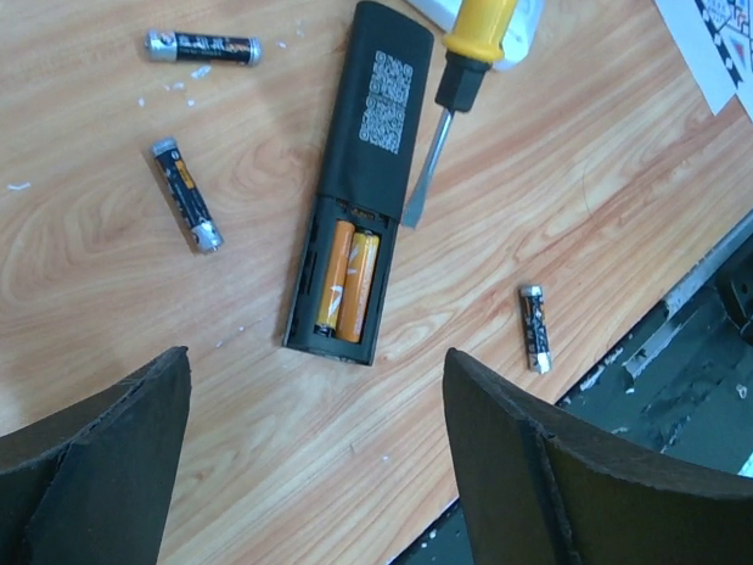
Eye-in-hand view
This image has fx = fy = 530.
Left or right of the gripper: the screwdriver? right
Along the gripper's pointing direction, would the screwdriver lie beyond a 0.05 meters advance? yes
